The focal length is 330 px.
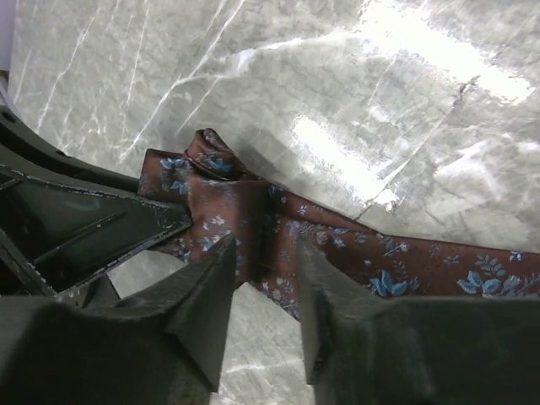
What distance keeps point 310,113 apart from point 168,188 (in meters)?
0.089

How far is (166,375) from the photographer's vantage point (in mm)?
62

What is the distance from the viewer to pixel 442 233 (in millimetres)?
141

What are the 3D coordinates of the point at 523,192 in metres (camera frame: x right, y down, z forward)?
(0.092, -0.003, 0.122)

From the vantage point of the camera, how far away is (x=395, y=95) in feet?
0.482

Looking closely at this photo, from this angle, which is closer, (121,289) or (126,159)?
(126,159)

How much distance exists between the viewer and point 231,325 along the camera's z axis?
0.232 meters

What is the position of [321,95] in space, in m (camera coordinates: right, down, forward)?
(0.023, -0.054, 0.169)

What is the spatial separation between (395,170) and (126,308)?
0.406 ft

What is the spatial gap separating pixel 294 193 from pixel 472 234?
88 millimetres

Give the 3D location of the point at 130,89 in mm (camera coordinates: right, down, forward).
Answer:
(-123, -93, 277)

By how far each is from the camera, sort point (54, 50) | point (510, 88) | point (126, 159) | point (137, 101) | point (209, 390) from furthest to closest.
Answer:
point (54, 50) > point (126, 159) > point (137, 101) > point (510, 88) > point (209, 390)

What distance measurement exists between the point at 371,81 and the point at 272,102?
0.193 feet

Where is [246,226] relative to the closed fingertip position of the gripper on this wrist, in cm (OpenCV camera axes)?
(-1.0, -0.5, 2.5)

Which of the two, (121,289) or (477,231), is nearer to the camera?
(477,231)

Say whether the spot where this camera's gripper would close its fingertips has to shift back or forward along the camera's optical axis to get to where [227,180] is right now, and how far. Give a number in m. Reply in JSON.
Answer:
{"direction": "forward", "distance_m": 0.022}

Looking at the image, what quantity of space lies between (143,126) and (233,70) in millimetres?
107

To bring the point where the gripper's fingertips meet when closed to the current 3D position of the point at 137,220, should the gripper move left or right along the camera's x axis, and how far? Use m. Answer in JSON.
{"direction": "left", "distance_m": 0.071}

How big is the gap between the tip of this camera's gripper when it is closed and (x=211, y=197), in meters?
0.043

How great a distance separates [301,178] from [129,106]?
184 mm

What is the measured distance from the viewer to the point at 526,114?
11.9 centimetres

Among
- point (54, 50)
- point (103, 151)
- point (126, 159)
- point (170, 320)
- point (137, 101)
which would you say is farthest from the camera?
point (54, 50)

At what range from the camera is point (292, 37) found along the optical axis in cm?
17.6

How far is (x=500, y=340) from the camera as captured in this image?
3.1cm

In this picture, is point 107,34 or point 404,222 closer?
point 404,222

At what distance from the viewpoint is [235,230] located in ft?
0.569

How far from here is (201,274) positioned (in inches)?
3.75
